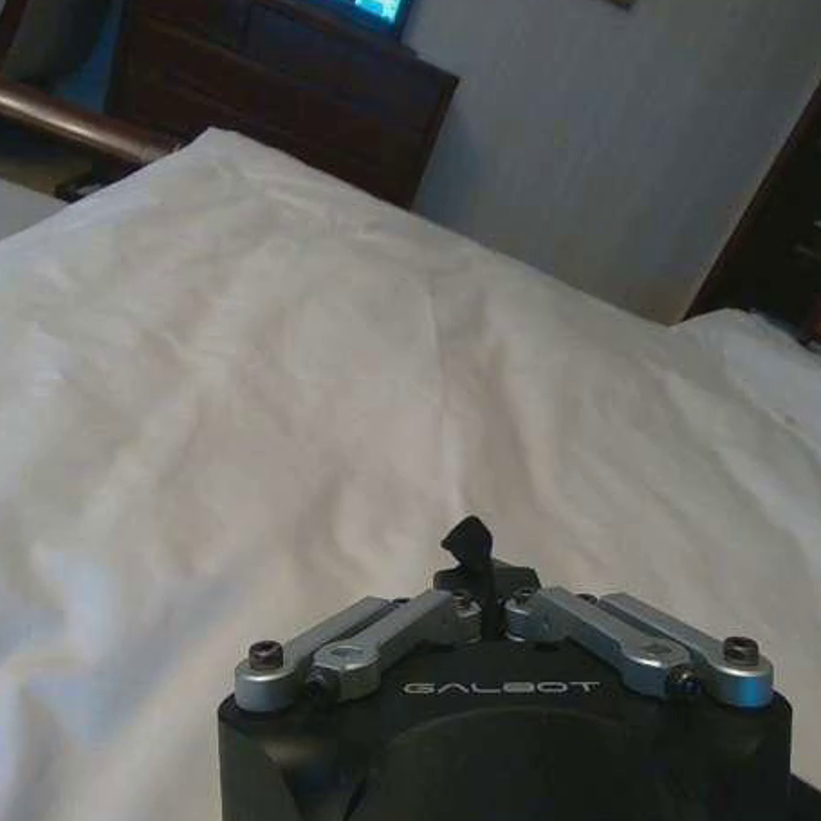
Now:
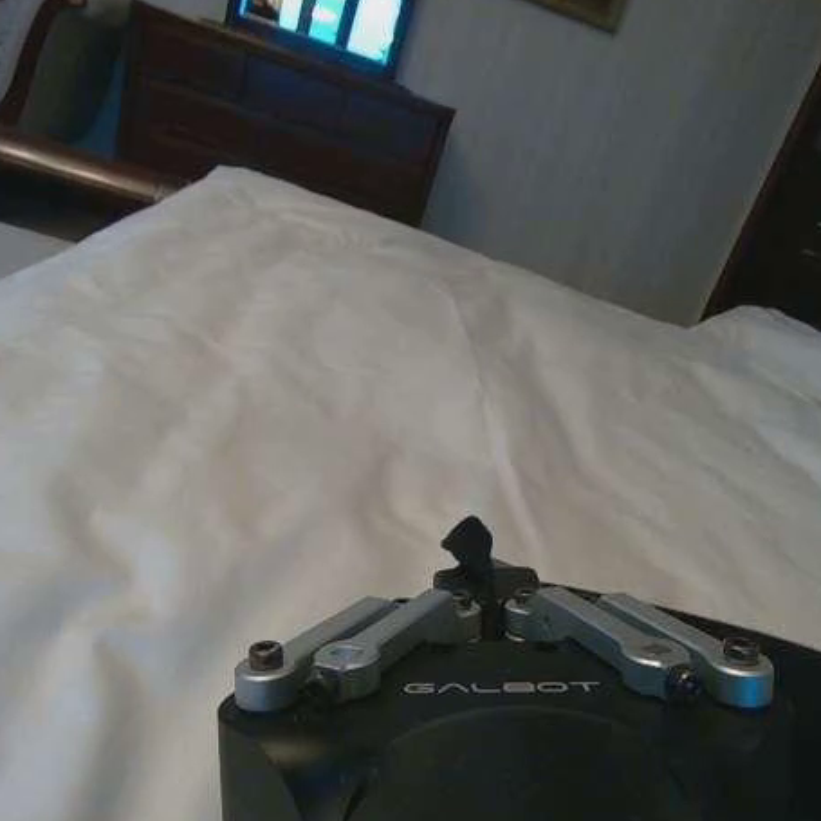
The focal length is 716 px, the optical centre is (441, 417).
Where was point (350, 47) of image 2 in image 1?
[359, 2]
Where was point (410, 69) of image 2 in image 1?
[418, 30]
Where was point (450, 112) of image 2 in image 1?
[454, 80]
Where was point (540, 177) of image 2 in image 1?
[541, 152]
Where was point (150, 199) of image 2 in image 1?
[137, 160]
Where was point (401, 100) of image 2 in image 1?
[406, 63]
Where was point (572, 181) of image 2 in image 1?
[574, 159]
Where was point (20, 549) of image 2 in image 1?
out of view
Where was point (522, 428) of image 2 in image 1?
[478, 450]
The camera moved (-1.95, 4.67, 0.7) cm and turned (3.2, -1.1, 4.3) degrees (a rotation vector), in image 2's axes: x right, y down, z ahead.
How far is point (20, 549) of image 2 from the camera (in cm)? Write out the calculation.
Match in image 1: out of view, so can't triangulate
Estimated depth ~ 27.8 cm
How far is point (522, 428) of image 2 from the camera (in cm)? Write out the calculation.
Match in image 1: (478, 450)
Lens distortion: small
With the camera's turn undone = (478, 450) rotated by (-3.2, 1.1, -4.3) degrees = (496, 487)
Shift in y = 487 - 428 = 59 px
Pixels from centre = 487 - 417 = 70 px
Depth = (focal length * move down - pixels from centre * move ahead) / shift = (716 * 4.67 - 70 * 0.7) / 59 = (3343.72 - 49) / 59 = 3294.72 / 59 = 55.8 cm
